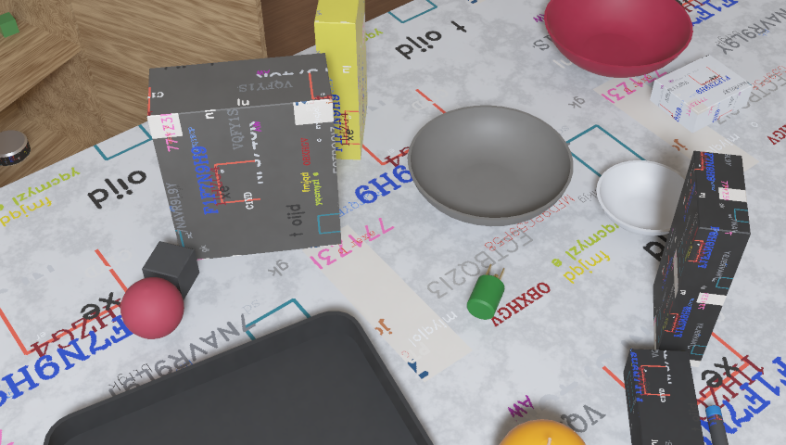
### Checking: how far is the box at <701, 254> from the bowl at <640, 196>? Round it.
approximately 25 cm

### In this picture, how far from the camera is the box at <701, 254>? Round it.
approximately 76 cm

### I'd like the distance from the camera to the bowl at <640, 196>. Round it.
approximately 100 cm

### Ranking point <245, 52> and point <168, 302> by distance from the camera, which comes out farther?
point <245, 52>

### how far apart point <510, 186> and point <616, 218>
Round it.
approximately 12 cm

### If I'm looking through this camera, how far away is point <152, 32>? Round it.
approximately 180 cm

### How far from the camera would you say point <611, 177> is? Round it.
approximately 100 cm

### Not the pixel distance, the real one: how far is point <152, 32> from point <168, 302>? Round it.
approximately 105 cm

